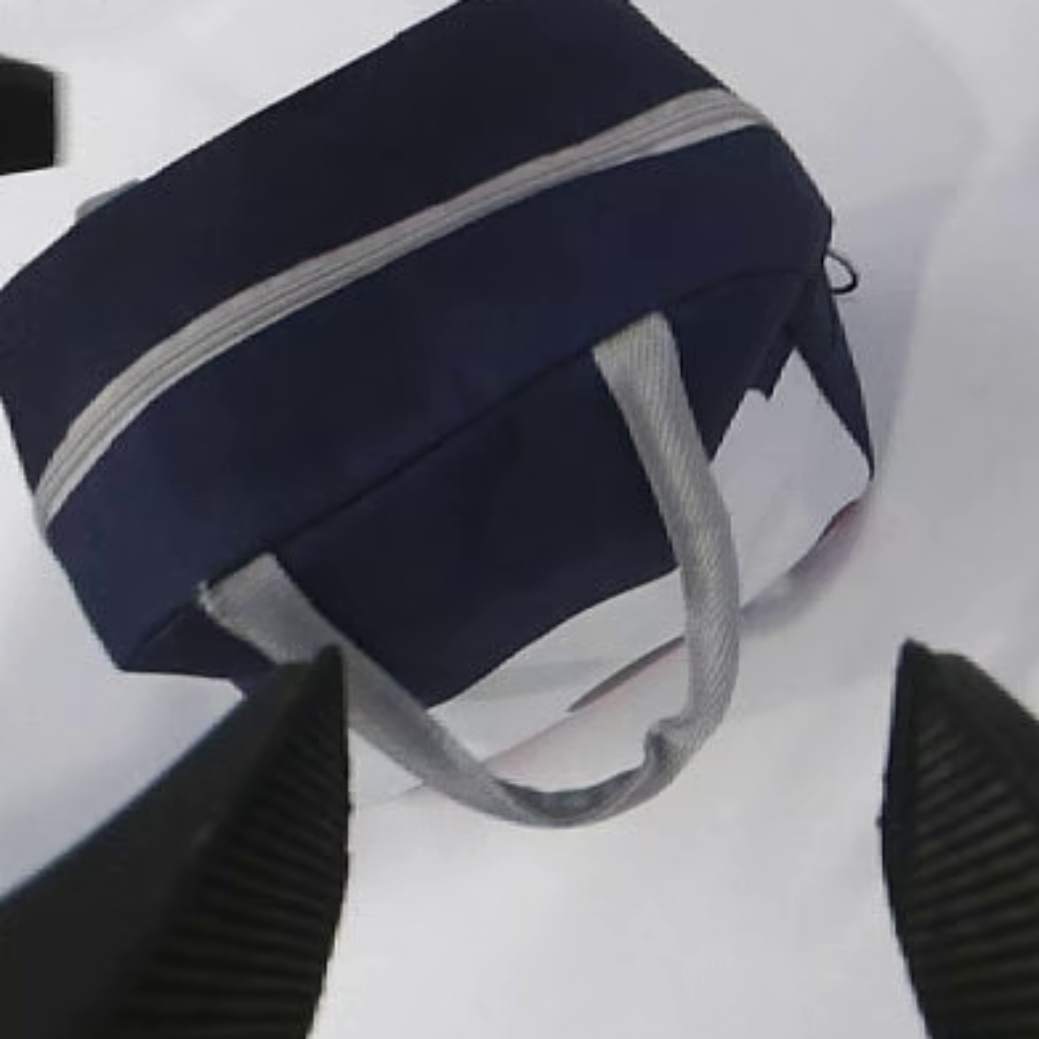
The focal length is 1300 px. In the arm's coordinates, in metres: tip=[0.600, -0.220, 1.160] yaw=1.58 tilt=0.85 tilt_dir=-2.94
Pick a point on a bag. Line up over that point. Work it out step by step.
Bag: pixel (407, 306)
Spot straight below the gripper: (810, 946)
Error right in the image ≈ -0.079 m
Error up in the image ≈ 0.140 m
Image right, in the arm's axes = (cos(yaw), sin(yaw)) = (cos(1.58), sin(1.58)) = (-0.009, 1.000)
Image up, in the arm's axes = (-sin(yaw), cos(yaw)) = (-1.000, -0.009)
Move = error right × image right + error up × image up = -0.079 × (-0.009, 1.000) + 0.140 × (-1.000, -0.009) = (-0.139, -0.080) m
Goal = tip + move = (0.600, -0.220) + (-0.139, -0.080) = (0.461, -0.300) m
Length of the move = √((-0.139)² + (-0.080)²) = 0.160 m
Already lined up (within 0.02 m)? 0.160 ≥ 0.02, so no
